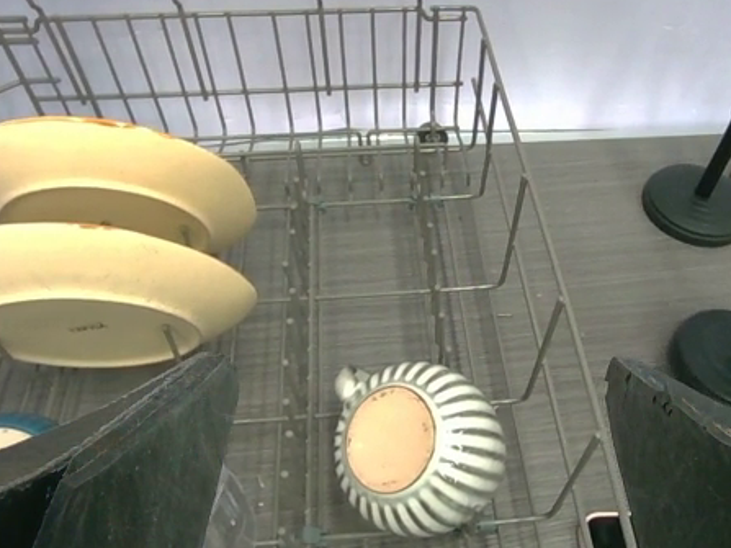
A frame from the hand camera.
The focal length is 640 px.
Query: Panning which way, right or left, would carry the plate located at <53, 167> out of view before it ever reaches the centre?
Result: right
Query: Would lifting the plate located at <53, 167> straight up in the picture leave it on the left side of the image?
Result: yes
